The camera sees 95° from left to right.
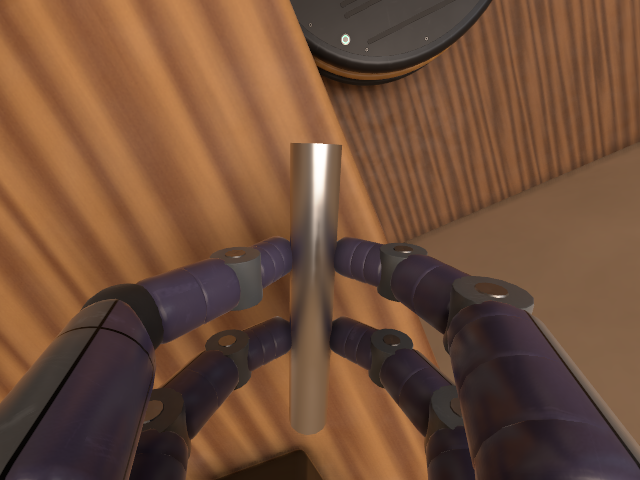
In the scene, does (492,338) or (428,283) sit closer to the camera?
(492,338)

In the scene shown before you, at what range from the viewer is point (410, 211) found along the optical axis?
3.421ft

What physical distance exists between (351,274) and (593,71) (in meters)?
1.27

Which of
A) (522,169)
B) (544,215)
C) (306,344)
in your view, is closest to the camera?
(306,344)

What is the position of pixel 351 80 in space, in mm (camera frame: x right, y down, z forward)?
(88, -444, 822)

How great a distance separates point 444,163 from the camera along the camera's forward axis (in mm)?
995

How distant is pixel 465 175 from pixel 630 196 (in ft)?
1.33

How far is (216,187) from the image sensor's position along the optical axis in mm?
216

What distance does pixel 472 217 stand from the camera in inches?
40.01

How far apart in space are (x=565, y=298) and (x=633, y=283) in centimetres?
10.2

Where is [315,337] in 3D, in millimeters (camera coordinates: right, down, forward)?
(-2, 47, 142)

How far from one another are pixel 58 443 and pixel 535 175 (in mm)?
1268

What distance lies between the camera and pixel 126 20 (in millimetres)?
184

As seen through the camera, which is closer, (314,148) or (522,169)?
(314,148)

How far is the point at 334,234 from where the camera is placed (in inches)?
5.18

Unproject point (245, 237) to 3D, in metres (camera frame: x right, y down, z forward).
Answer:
(-0.057, -0.002, 0.227)

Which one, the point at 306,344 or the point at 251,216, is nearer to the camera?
the point at 306,344

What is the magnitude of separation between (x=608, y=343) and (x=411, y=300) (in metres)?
0.54

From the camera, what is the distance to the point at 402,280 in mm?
108

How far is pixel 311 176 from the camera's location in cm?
11.9

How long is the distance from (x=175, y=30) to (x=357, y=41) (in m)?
0.59

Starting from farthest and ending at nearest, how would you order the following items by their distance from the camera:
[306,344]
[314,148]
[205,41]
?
1. [205,41]
2. [306,344]
3. [314,148]

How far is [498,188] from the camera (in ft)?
3.36
